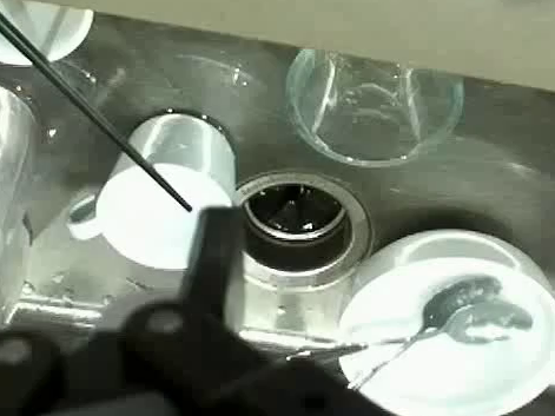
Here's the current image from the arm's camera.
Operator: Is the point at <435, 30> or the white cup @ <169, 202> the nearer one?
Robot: the point at <435, 30>
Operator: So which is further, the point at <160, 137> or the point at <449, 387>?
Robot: the point at <449, 387>
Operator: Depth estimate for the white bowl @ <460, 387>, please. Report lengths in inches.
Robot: 26.4 inches
